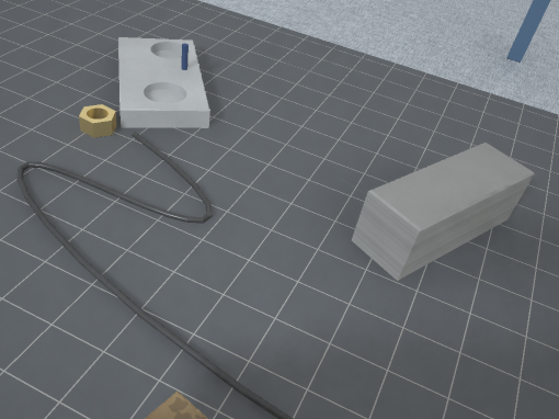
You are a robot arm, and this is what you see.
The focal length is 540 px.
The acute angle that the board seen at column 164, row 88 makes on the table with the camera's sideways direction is 77 degrees.
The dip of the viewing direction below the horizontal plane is 39 degrees.
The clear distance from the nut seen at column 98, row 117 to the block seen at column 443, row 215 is 15.8 cm.
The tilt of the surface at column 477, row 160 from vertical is 90 degrees.
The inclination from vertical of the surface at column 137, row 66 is 90 degrees.
